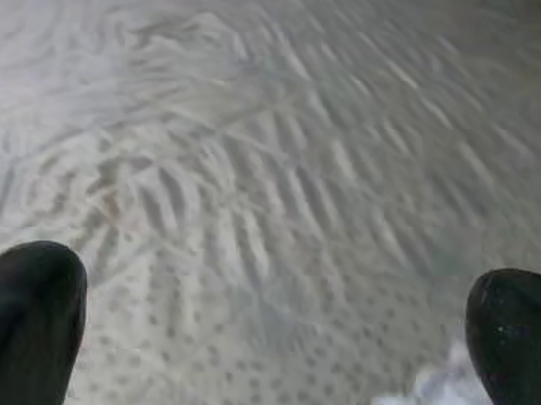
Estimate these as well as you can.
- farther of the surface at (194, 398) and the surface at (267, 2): surface at (267, 2)
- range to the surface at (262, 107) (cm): 73
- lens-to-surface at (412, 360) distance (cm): 42
